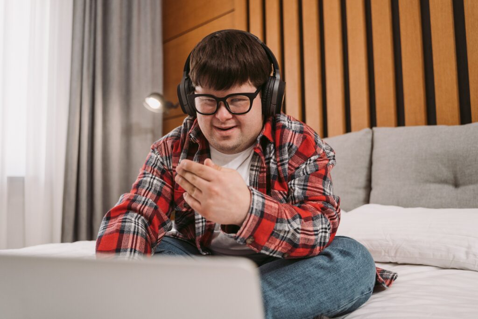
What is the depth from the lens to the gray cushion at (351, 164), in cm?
157.6
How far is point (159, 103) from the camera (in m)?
2.44
